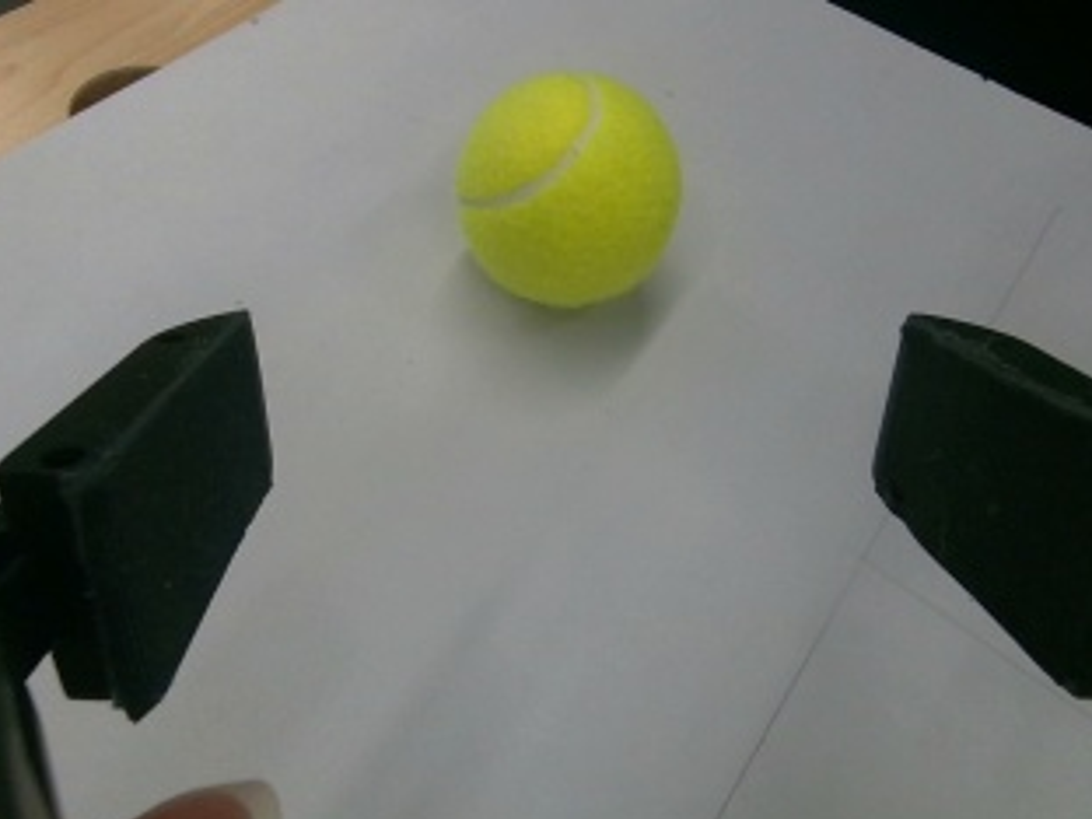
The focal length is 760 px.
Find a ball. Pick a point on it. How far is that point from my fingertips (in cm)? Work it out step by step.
Where the fingertips would meet: at (558, 387), depth ≈ 10.8 cm
Ball: at (572, 190), depth ≈ 19.7 cm
Ahead = object depth − fingertip depth = 19.7 − 10.8 = 8.9 cm
Right of the fingertips ≈ 0.8 cm
Down from the fingertips ≈ -5.5 cm
Total distance = √(ahead² + right² + down²) = √(8.9² + 0.8² + (-5.5)²) = 10.5 cm
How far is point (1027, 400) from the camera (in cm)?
7.6
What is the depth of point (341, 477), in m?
0.21
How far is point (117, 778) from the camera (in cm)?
16.7
